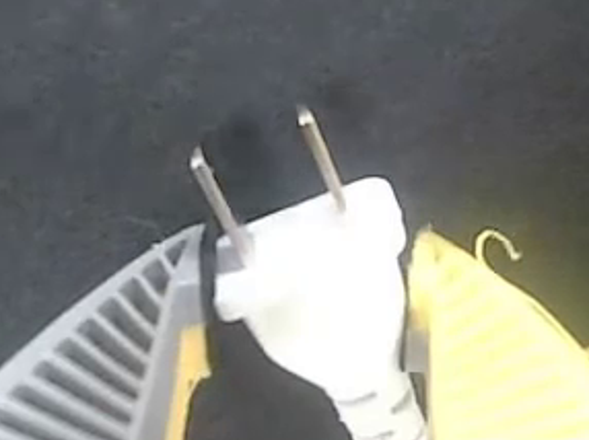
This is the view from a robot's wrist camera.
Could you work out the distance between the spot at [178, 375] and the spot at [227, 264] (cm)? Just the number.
2.0
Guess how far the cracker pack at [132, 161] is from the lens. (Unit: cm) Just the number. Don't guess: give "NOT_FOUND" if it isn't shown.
NOT_FOUND
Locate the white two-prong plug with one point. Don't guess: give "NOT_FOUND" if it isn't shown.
[324, 303]
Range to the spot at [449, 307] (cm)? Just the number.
11.4
